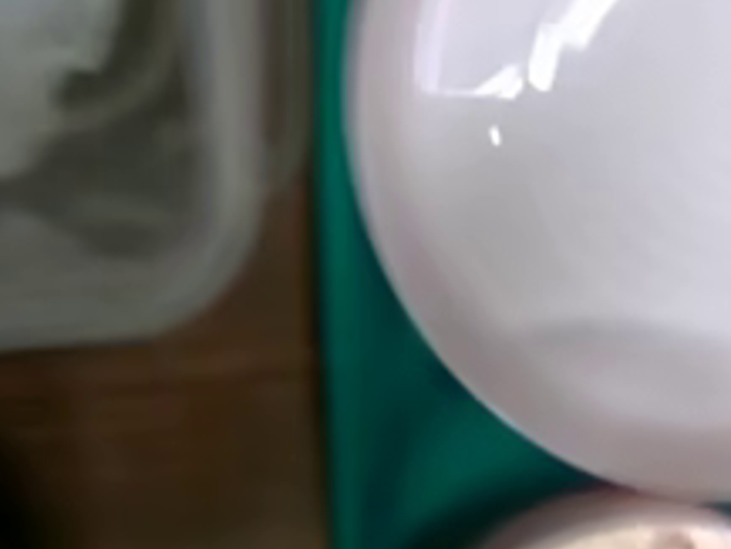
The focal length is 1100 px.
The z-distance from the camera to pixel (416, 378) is 26.4 cm.
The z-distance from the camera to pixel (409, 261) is 24.3 cm.
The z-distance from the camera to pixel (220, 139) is 15.5 cm.
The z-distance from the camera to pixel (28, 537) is 27.8 cm.
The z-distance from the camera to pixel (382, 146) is 23.9 cm.
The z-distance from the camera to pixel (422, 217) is 24.7 cm.
